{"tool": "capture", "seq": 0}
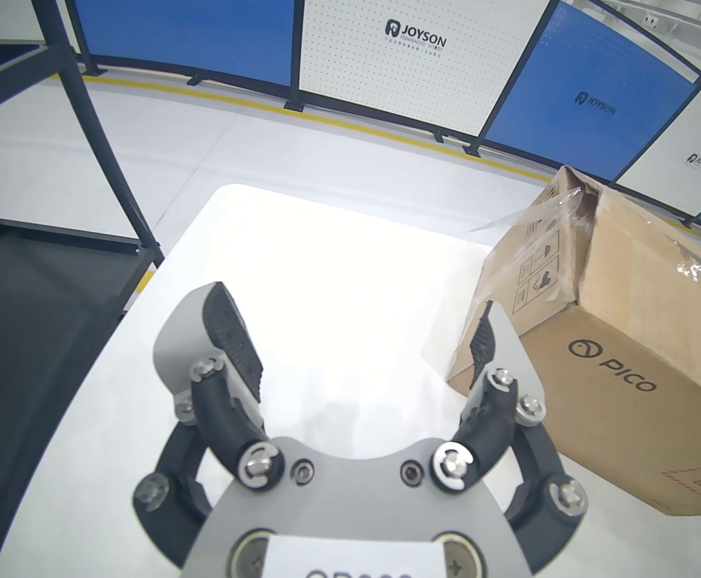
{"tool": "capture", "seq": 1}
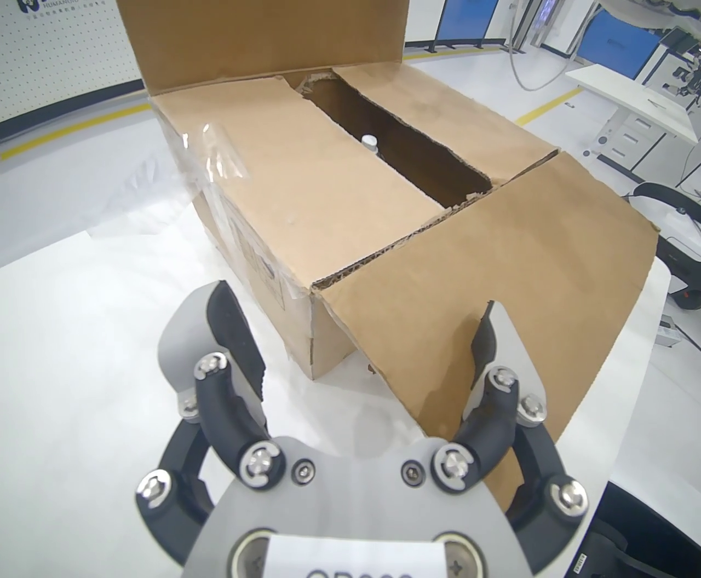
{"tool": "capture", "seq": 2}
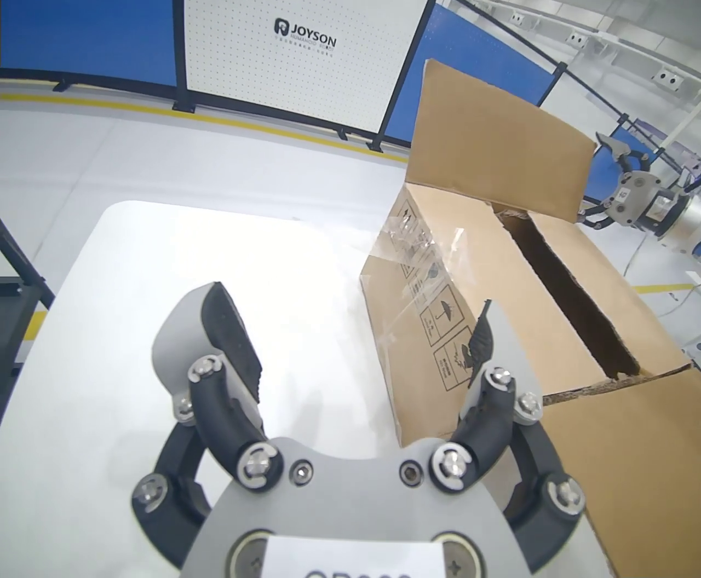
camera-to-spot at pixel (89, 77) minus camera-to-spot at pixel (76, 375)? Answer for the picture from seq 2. The distance from the camera to the spot at pixel (89, 77) minus the distance to the spot at pixel (76, 375) comes out to 120.7cm.
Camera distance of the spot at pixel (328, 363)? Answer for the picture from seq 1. From where the picture was taken, the spot at pixel (328, 363) is about 24.3cm away.
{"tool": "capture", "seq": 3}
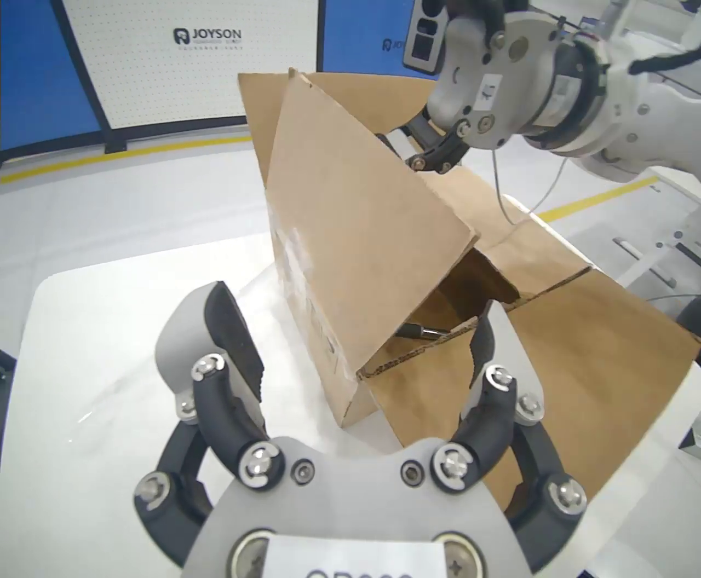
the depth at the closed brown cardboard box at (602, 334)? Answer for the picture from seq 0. The closed brown cardboard box at (602, 334) sits 15.1cm from the camera.
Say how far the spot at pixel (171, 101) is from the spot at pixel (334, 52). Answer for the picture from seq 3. The distance separating the spot at pixel (171, 101) and the spot at pixel (334, 52) is roughly 120.9cm.
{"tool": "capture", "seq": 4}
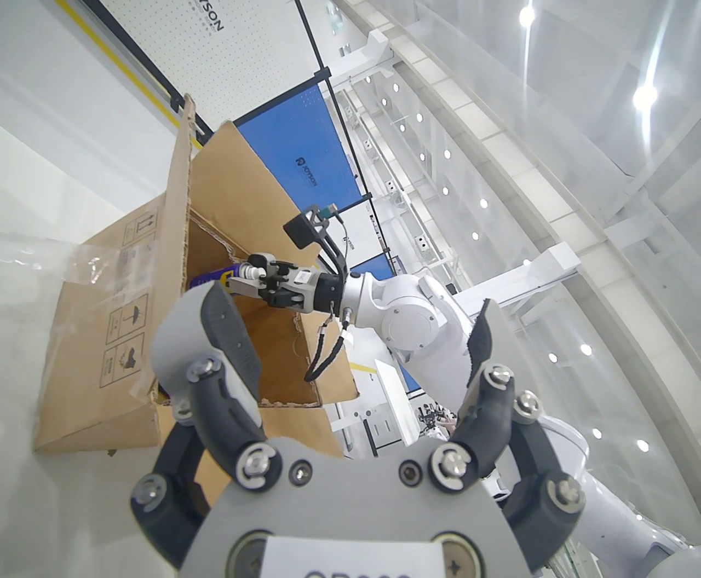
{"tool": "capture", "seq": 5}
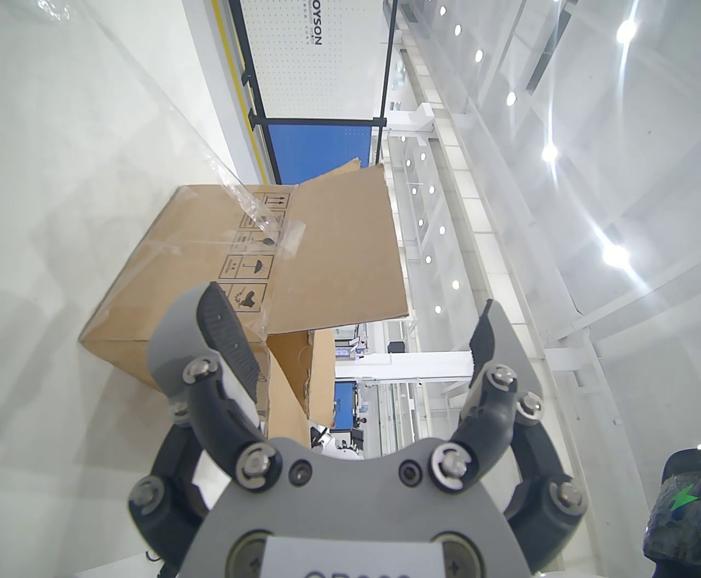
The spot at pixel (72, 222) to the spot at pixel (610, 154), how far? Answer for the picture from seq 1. Straight-line distance, the spot at pixel (72, 222) to the spot at pixel (610, 154): 376.6cm.
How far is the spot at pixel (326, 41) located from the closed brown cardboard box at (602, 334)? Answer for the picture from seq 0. Measured point to point, the spot at pixel (326, 41) and the closed brown cardboard box at (602, 334) are 219.7cm apart.
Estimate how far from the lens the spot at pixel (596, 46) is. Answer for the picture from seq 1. The photo places the spot at pixel (596, 46) at a depth of 401.0cm.
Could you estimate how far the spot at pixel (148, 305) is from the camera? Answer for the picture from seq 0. The estimated depth of the spot at pixel (148, 305) from the camera is 25.4cm.
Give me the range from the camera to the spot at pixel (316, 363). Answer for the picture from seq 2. The depth of the spot at pixel (316, 363) is 29.6cm.
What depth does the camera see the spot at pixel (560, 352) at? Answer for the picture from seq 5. The z-distance from the camera to the spot at pixel (560, 352) is 615.2cm.
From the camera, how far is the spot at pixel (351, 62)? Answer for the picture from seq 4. Relative to the camera, the spot at pixel (351, 62) sits at a depth of 687.1cm.
